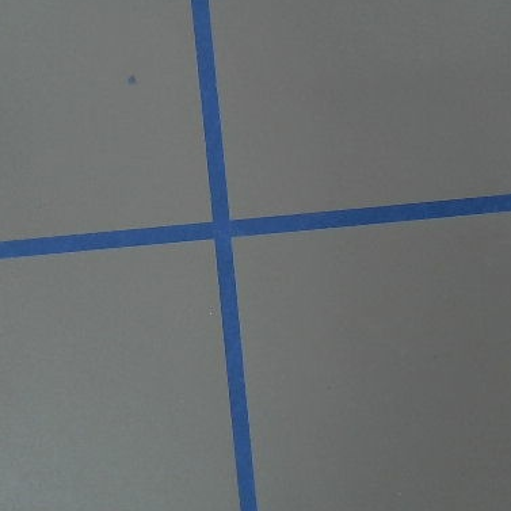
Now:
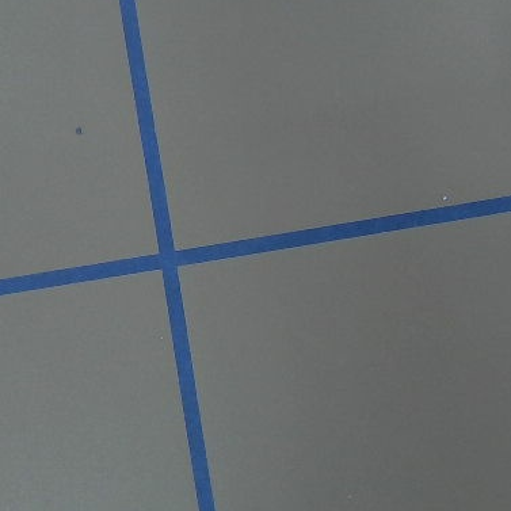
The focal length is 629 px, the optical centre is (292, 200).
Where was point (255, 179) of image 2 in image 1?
[323, 148]
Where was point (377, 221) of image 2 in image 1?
[454, 203]
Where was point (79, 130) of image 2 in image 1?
[132, 79]
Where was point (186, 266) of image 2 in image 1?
[241, 237]
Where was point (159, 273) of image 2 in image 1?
[211, 242]
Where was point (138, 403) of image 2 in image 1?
[181, 380]
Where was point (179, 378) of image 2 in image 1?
[226, 357]
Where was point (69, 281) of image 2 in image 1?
[113, 245]
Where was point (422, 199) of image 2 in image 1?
[505, 183]
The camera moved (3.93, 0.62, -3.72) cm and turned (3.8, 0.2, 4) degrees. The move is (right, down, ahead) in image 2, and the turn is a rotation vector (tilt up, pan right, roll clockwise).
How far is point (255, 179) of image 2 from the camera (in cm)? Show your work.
Same point in image 1: (323, 148)
Lens distortion: small
With the camera's turn undone = (323, 148) rotated by (-3.8, -0.2, -4) degrees = (318, 188)
Parallax in x = 318 - 255 = 63 px
Pixels from centre = 318 - 292 = 26 px
Depth = (focal length * move right - pixels from centre * move ahead) / parallax = (629 * 3.93 - 26 * (-3.72)) / 63 = (2471.97 - (-96.72)) / 63 = 2568.69 / 63 = 40.8 cm
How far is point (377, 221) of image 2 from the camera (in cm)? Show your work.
Same point in image 1: (454, 203)
Lens distortion: small
With the camera's turn undone = (454, 203) rotated by (-3.8, -0.2, -4) degrees = (453, 233)
Parallax in x = 453 - 377 = 76 px
Pixels from centre = 453 - 292 = 161 px
Depth = (focal length * move right - pixels from centre * move ahead) / parallax = (629 * 3.93 - 161 * (-3.72)) / 76 = (2471.97 - (-598.92)) / 76 = 3070.89 / 76 = 40.4 cm
